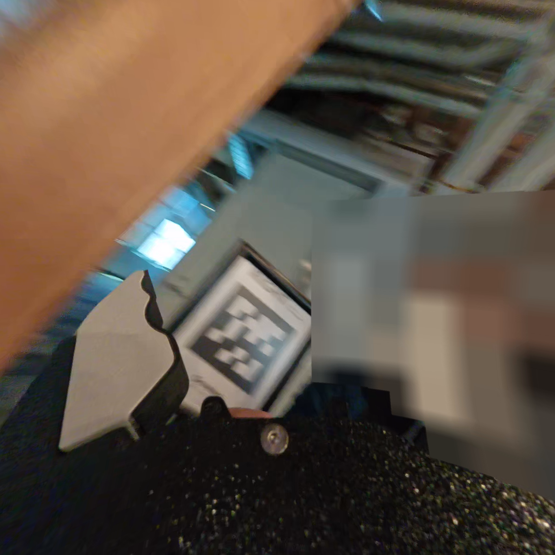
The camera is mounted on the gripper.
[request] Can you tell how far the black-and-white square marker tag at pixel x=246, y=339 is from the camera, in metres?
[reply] 0.448
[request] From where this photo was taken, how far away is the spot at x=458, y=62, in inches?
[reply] 49.8
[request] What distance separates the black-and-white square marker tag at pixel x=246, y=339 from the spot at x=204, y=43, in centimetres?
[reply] 44.7
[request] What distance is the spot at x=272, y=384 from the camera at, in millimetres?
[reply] 456
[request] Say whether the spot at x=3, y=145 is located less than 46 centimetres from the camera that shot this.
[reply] Yes.
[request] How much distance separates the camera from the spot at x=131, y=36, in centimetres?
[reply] 24.4
